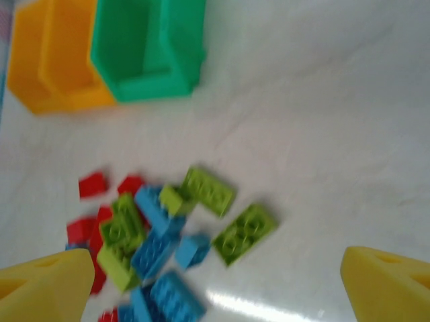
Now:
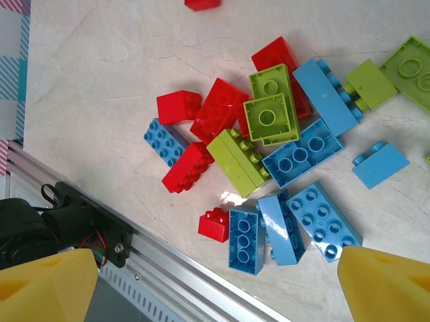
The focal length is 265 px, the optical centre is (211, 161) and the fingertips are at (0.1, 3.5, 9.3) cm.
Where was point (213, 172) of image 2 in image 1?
[108, 280]
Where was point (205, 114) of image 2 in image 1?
[95, 234]
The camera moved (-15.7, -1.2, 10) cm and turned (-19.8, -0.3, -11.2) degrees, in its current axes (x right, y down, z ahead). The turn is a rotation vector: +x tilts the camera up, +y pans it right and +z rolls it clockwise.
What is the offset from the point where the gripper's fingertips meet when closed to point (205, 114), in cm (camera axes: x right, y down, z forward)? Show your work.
In image 1: (95, 234)
Lens distortion: small
Corrected for the turn = (95, 234) rotated by (19.8, 0.3, 11.2) degrees = (96, 118)
Disparity in x = 96 − 205 = -109 px
Pixels from centre = 96 − 211 = -115 px
Depth = (focal length × move right − pixels from centre × move ahead) / disparity = (265 × (-15.7) − (-115) × 10) / (-109) = (-4160.5 − (-1150)) / (-109) = -3010.5 / (-109) = 27.6 cm
Right of the camera = (x − centre x) × depth / focal length = (205 − 211) × 27.6 / 265 = -0.6 cm
Down from the camera = (y − centre y) × depth / focal length = (114 − 161) × 27.6 / 265 = -4.9 cm
Offset = (right, down, depth) − fingertips = (-0.6, -4.9, 27.6) − (0.1, 3.5, 9.3) = (-0.7, -8.4, 18.3) cm
Would the fingertips close on that exact spot? no
